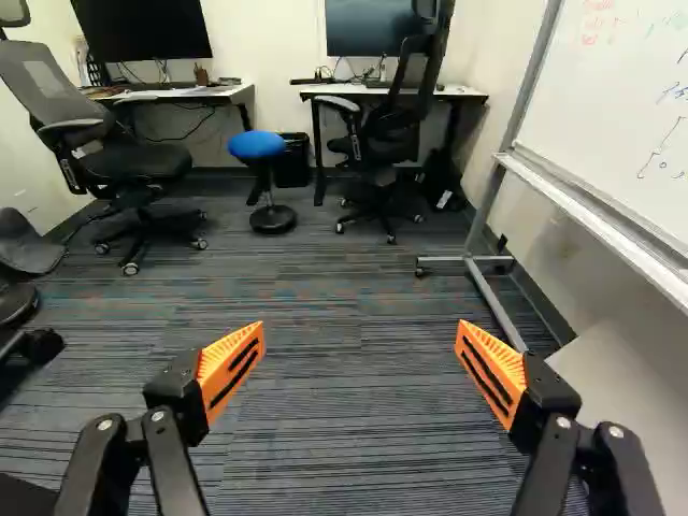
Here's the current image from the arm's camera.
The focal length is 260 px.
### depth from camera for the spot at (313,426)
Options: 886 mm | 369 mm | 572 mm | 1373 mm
886 mm

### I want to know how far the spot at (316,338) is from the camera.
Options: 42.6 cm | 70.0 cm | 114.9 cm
114.9 cm

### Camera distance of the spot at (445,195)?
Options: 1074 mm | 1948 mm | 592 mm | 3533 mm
1948 mm

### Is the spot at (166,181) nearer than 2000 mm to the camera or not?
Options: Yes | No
Yes

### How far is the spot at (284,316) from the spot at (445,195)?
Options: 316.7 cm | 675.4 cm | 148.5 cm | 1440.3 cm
148.5 cm

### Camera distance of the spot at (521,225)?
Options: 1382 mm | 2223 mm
1382 mm

